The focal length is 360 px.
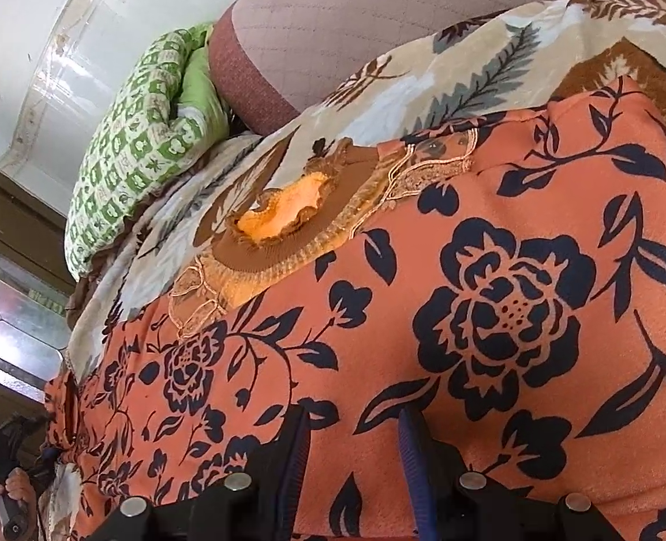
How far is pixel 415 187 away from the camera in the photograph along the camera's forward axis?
193mm

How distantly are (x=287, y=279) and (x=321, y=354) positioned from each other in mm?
59

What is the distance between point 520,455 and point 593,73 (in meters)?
0.237

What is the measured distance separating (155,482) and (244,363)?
4.39 inches

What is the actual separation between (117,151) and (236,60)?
0.750 feet

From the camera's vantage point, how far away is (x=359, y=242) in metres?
0.180

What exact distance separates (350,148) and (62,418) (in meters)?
0.516

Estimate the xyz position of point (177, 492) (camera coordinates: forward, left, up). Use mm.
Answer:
(164, 95, -127)

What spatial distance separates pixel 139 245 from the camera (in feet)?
1.655

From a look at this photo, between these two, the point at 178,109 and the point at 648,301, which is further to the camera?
the point at 178,109

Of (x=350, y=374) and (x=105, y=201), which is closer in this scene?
(x=350, y=374)

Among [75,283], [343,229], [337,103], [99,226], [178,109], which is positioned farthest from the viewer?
[75,283]

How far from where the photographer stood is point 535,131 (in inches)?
6.12

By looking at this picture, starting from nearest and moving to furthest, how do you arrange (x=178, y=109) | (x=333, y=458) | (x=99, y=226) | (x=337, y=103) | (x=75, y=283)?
(x=333, y=458) < (x=337, y=103) < (x=178, y=109) < (x=99, y=226) < (x=75, y=283)

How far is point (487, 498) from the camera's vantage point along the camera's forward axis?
0.060 m

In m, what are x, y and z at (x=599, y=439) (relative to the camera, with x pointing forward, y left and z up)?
(0.072, -0.078, -0.046)

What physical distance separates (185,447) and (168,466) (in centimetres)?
2.3

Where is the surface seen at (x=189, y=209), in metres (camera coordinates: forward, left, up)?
(0.459, 0.198, 0.089)

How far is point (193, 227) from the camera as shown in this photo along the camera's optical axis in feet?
1.356

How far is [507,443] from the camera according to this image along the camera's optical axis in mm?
92

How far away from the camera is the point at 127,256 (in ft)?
1.661

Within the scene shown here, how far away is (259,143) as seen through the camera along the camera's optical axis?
0.470 meters

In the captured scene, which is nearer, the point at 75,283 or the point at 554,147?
the point at 554,147
